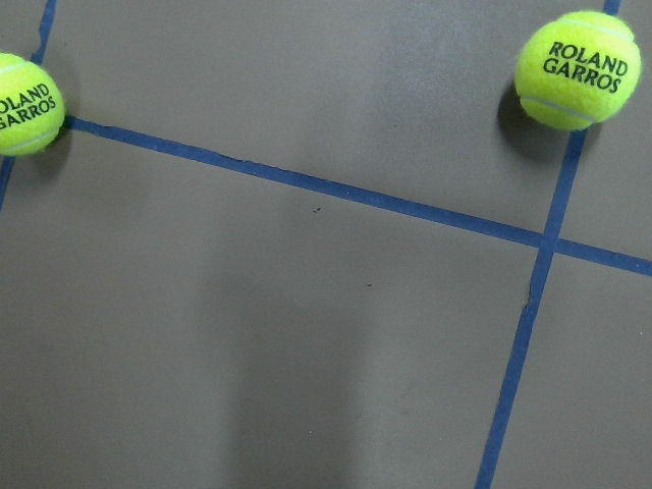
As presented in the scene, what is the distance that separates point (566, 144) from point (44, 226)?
0.384 metres

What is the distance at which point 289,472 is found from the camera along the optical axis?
333 mm

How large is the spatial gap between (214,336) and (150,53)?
21.6cm

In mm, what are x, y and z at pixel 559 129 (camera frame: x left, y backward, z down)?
(-158, -320, -77)

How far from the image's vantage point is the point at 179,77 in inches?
13.77

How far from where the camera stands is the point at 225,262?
0.342m

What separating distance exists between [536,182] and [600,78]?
0.079 meters

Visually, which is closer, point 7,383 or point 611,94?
point 611,94

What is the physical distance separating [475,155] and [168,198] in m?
0.222

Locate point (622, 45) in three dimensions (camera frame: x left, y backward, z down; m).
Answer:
(-0.163, -0.258, -0.109)

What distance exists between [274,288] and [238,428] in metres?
0.103

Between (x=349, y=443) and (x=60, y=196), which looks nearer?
(x=349, y=443)

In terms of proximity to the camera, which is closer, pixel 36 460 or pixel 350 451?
pixel 350 451

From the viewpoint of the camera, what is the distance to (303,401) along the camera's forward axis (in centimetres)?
33.4

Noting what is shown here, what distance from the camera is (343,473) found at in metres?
0.329

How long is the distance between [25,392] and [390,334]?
0.279 metres

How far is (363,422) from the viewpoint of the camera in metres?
0.329

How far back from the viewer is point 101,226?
13.91 inches

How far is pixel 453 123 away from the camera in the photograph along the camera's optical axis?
1.074 feet

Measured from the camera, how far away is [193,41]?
0.349 m

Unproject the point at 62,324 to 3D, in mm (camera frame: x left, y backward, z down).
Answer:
(199, -355, 61)

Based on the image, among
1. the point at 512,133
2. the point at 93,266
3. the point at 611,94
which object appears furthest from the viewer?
the point at 93,266

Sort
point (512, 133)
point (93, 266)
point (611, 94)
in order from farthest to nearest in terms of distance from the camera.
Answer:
point (93, 266) > point (512, 133) > point (611, 94)
